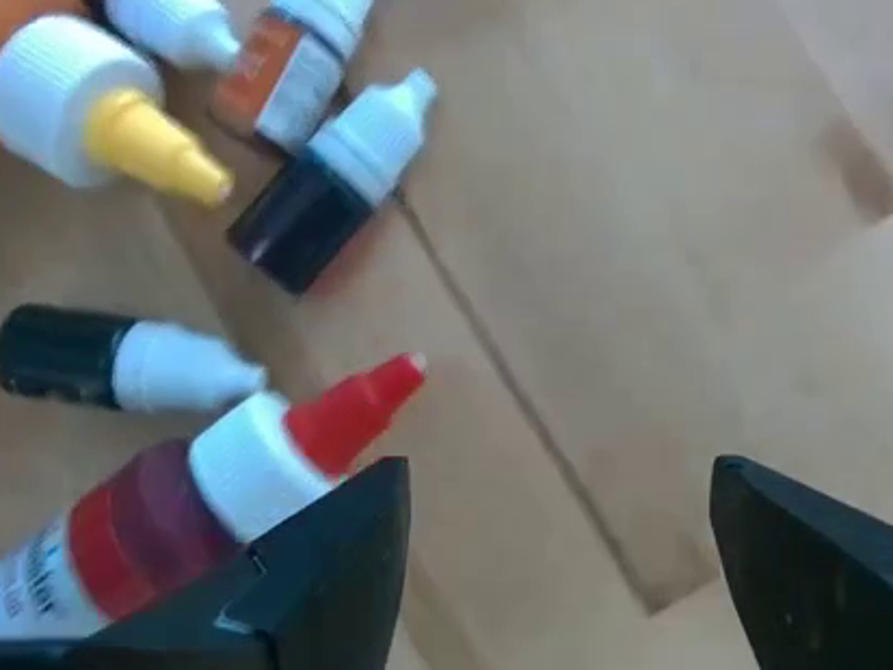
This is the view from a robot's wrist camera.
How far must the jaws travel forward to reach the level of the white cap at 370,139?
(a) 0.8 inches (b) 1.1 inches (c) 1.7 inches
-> (c)
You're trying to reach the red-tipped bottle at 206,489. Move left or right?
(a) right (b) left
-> (b)
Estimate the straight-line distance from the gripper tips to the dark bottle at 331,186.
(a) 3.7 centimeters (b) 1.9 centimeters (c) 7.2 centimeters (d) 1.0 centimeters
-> (c)
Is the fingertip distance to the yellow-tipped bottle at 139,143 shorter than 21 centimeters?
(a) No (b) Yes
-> (b)
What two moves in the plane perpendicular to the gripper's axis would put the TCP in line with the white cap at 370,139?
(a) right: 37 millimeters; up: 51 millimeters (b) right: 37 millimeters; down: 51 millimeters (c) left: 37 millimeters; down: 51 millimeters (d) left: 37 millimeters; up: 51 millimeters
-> (d)
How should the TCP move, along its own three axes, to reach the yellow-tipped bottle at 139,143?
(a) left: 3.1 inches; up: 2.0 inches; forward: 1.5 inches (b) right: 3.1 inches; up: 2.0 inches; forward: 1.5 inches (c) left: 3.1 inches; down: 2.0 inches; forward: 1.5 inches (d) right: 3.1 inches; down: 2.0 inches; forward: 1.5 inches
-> (a)
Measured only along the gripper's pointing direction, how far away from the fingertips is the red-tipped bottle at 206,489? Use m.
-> 0.006 meters.
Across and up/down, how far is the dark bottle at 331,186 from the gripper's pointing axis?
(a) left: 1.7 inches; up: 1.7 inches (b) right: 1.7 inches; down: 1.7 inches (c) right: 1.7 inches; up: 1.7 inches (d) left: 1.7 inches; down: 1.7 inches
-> (a)
